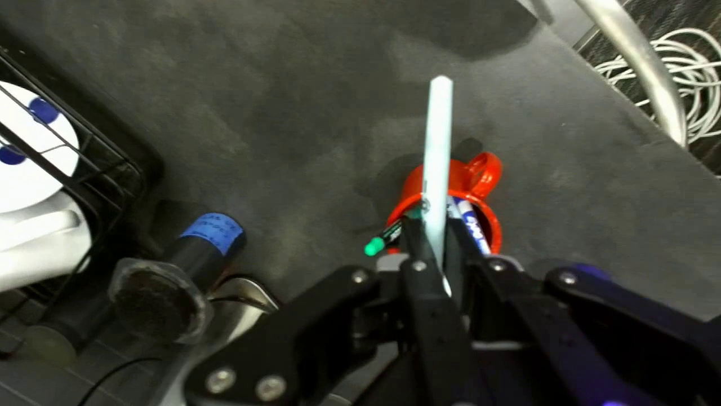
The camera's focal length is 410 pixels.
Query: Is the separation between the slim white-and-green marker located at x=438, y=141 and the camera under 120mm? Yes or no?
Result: No.
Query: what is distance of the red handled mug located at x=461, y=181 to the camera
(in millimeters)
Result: 342mm.
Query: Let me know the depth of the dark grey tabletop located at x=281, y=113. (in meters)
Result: 0.404m.
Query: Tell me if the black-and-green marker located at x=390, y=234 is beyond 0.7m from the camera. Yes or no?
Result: No.
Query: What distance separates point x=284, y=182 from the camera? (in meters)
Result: 0.441m.
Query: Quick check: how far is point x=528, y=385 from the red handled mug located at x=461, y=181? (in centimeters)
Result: 26.9cm.
